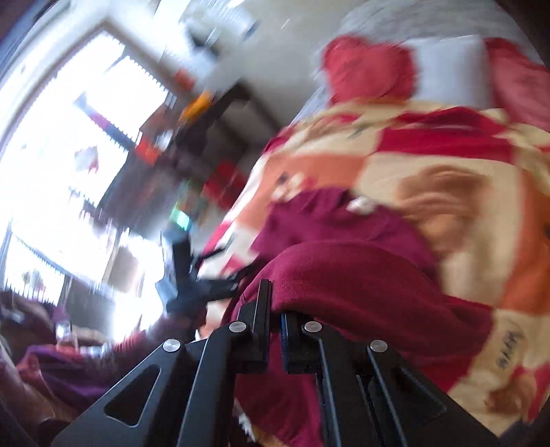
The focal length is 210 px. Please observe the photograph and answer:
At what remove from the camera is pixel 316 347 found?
71 millimetres

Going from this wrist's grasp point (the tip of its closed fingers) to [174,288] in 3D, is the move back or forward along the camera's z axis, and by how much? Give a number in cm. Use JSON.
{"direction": "forward", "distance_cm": 15.7}

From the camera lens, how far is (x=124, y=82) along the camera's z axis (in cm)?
137.7

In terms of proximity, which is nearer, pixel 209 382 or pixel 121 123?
pixel 209 382

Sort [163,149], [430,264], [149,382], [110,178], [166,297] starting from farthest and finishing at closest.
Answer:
1. [110,178]
2. [163,149]
3. [166,297]
4. [430,264]
5. [149,382]

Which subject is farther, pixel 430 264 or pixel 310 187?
pixel 310 187

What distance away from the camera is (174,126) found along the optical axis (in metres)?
1.743

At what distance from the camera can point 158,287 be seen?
0.988 ft

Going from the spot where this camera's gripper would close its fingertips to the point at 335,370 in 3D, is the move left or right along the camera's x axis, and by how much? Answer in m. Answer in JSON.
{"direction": "right", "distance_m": 0.017}

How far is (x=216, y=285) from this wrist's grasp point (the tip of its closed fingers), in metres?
0.227

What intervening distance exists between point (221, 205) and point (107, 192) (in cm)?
140.4

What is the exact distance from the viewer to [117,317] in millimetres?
1672

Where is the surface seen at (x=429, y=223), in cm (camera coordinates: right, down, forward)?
(22.1, -1.1, 24.7)

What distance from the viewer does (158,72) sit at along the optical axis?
1614 millimetres

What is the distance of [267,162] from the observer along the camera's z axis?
0.638 metres

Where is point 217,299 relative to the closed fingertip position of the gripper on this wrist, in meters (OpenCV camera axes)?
(-0.092, 0.070, 0.181)

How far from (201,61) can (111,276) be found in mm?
2493

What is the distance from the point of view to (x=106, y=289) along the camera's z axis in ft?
5.867

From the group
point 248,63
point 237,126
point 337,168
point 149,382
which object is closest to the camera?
point 149,382

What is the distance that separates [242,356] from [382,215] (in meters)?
0.314

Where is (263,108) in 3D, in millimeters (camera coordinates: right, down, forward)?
(-116, -1146, 1742)

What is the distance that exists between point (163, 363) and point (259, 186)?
600mm

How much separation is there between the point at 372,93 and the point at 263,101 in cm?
138.9

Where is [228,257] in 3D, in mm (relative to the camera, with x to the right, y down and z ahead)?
(-130, 72, 563)

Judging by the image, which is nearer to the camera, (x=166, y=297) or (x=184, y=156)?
(x=166, y=297)

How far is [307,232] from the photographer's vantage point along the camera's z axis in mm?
414
